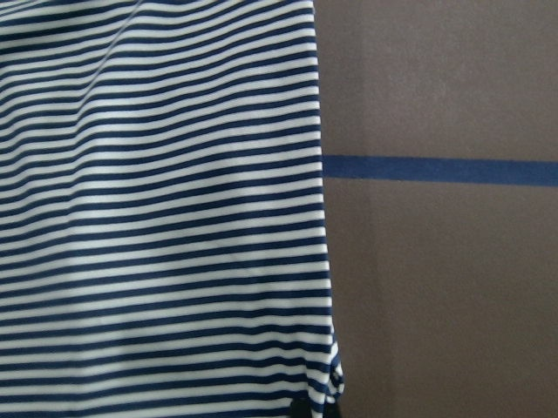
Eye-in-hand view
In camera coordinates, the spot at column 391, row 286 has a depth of 163 mm.
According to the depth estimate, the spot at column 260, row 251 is 166 mm from the camera.
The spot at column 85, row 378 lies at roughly 161 mm from the camera.
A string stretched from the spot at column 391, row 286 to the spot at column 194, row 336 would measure 82 mm.
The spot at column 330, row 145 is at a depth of 179 mm.
